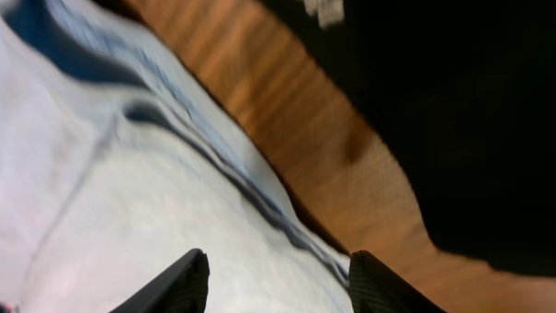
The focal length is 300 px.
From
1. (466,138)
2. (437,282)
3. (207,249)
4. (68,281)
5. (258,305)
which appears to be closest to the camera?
(466,138)

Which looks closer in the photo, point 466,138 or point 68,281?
point 466,138

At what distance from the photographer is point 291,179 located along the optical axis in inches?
4.67

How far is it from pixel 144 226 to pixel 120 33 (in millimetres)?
110

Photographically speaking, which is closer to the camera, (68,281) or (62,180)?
(62,180)

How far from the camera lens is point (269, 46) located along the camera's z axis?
0.284ft

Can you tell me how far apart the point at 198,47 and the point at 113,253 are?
0.169 metres

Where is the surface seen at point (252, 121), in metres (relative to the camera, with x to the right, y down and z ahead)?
(-0.009, -0.012, 0.105)

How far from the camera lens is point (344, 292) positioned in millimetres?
162

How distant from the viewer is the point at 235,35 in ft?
0.284

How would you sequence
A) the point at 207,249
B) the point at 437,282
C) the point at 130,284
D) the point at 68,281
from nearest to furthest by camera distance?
the point at 437,282 < the point at 207,249 < the point at 130,284 < the point at 68,281

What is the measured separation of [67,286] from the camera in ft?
0.870

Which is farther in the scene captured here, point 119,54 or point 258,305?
point 258,305

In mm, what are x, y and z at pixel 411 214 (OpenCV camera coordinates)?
(52, 23, 116)

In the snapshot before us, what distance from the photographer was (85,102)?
117 millimetres

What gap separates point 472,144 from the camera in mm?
88

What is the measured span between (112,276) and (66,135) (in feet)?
0.459

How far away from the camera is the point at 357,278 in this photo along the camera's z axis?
0.286 ft

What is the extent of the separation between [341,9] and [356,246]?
0.101m

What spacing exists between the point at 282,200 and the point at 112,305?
23.7 centimetres

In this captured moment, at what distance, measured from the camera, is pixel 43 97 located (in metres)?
0.121

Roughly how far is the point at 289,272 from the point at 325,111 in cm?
10.3

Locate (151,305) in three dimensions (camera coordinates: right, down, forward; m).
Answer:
(-0.025, 0.030, 0.059)
